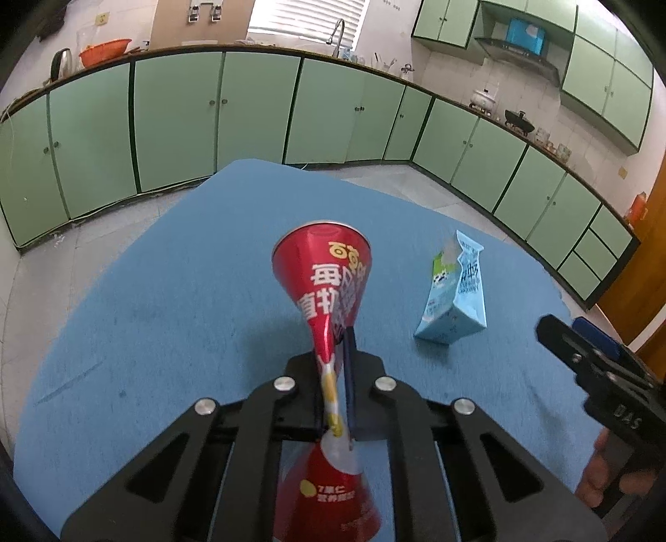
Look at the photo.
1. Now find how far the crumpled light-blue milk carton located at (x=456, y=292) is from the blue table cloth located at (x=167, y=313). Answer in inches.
8.4 inches
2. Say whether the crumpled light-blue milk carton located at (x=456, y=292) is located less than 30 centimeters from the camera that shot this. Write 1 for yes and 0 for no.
1
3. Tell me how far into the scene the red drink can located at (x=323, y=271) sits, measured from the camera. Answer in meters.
0.102 meters
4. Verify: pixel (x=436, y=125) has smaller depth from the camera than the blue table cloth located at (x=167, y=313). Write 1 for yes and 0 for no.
0
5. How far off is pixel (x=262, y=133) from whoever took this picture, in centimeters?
121.4 centimeters
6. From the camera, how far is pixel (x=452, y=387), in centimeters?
16.7 centimeters
